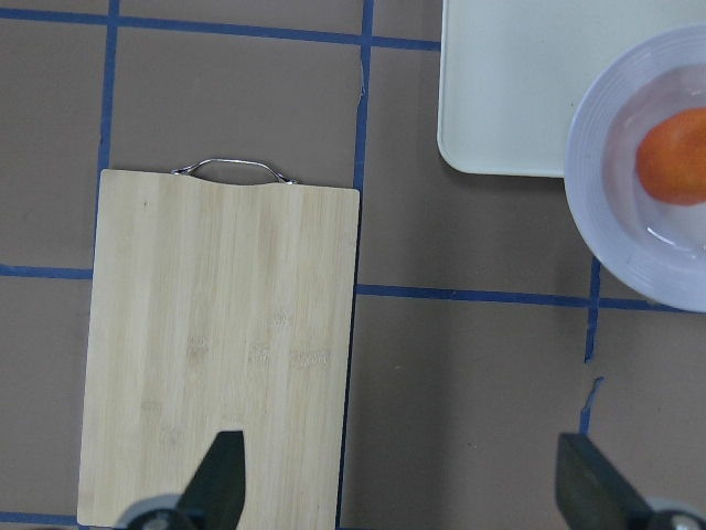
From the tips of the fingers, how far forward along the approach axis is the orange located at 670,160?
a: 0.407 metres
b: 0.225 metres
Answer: b
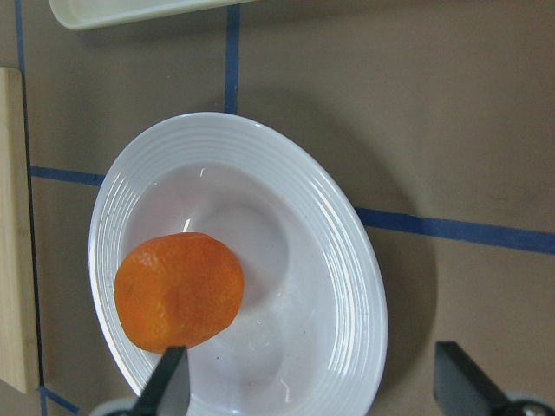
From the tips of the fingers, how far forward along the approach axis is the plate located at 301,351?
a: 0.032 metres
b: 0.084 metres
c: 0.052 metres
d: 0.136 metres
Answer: b
